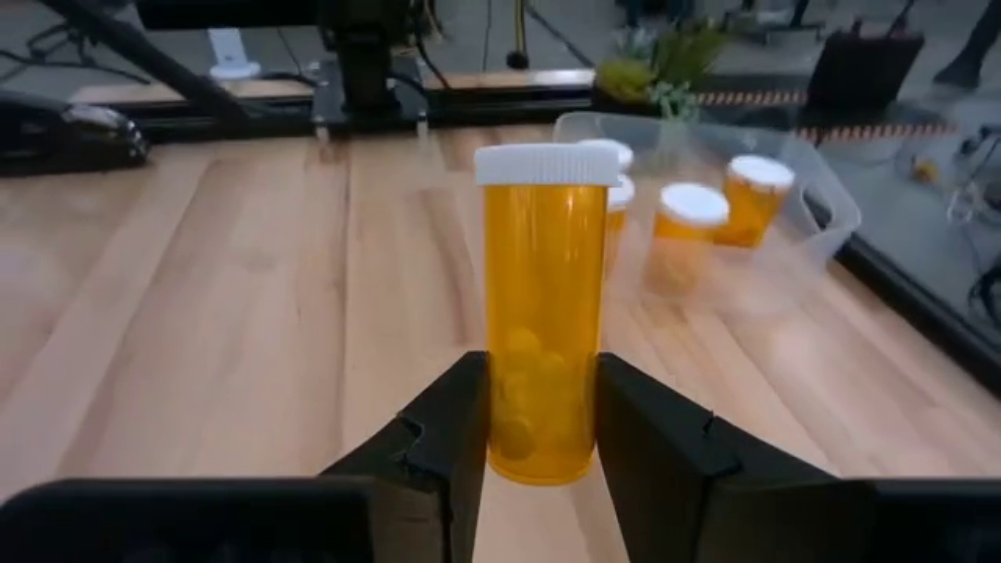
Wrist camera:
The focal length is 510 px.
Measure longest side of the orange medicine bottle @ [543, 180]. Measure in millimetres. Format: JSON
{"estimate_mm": 63}
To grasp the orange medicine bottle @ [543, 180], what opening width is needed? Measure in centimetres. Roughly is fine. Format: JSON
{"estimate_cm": 2}
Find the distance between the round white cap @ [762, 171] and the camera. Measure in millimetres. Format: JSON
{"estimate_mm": 381}
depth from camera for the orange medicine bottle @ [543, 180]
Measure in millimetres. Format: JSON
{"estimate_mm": 85}
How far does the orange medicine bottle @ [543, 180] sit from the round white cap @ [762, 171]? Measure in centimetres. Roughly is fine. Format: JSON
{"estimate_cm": 36}
